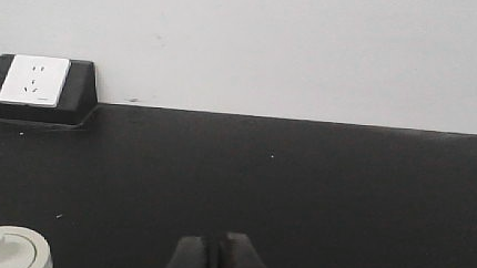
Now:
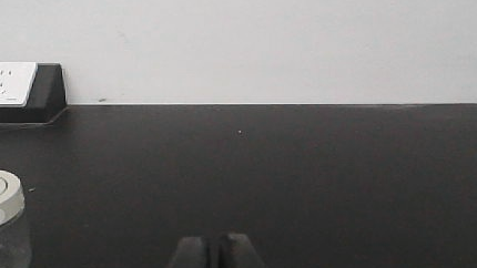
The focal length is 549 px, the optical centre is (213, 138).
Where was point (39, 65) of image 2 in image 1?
[71, 62]
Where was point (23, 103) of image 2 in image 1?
[55, 104]
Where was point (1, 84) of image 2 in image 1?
[33, 81]
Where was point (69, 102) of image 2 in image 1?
[100, 100]
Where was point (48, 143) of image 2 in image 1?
[77, 153]
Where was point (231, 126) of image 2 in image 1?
[264, 147]
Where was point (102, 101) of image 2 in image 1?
[133, 101]
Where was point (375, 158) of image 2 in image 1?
[412, 206]
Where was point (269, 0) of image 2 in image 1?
[315, 15]
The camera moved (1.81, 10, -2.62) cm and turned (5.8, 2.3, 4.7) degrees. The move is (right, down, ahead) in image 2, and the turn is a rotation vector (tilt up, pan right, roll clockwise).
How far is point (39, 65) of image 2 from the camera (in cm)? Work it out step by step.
Match in image 1: (71, 62)
Lens distortion: small
Without the rotation = (71, 62) rotated by (-5.8, -2.3, -4.7) degrees = (45, 130)
Shift in y = 130 - 65 = 65 px
Pixels from centre = 130 - 138 = -8 px
Depth = (focal length * move down - pixels from centre * move ahead) / shift = (549 * 10 - (-8) * (-2.62)) / 65 = (5490 - 20.96) / 65 = 5469.04 / 65 = 84.1 cm
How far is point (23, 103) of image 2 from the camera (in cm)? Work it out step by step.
Match in image 1: (55, 104)
Lens distortion: small
Without the rotation = (55, 104) rotated by (-5.8, -2.3, -4.7) degrees = (31, 174)
Shift in y = 174 - 103 = 71 px
Pixels from centre = 174 - 138 = 36 px
Depth = (focal length * move down - pixels from centre * move ahead) / shift = (549 * 10 - 36 * (-2.62)) / 71 = (5490 - (-94.32)) / 71 = 5584.32 / 71 = 78.7 cm
